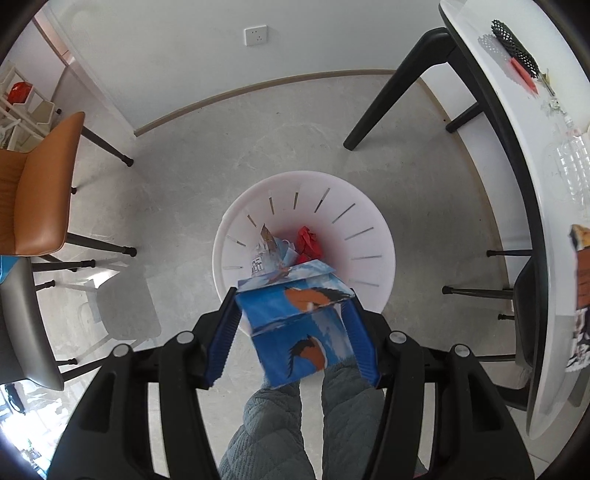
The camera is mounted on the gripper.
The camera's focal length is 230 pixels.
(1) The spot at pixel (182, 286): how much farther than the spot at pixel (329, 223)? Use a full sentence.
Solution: The depth of the spot at pixel (182, 286) minus the depth of the spot at pixel (329, 223) comes out to 347 mm.
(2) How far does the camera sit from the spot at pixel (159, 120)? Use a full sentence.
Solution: The spot at pixel (159, 120) lies at roughly 833 mm from the camera.
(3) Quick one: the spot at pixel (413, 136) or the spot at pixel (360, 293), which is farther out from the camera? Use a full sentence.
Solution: Looking at the spot at pixel (360, 293) and the spot at pixel (413, 136), the one further back is the spot at pixel (413, 136).
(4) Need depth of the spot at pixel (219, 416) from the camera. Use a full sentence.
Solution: Looking through the camera, the spot at pixel (219, 416) is about 728 mm away.
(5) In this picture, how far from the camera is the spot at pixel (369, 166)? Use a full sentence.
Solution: From the viewpoint of this photo, the spot at pixel (369, 166) is 909 mm away.
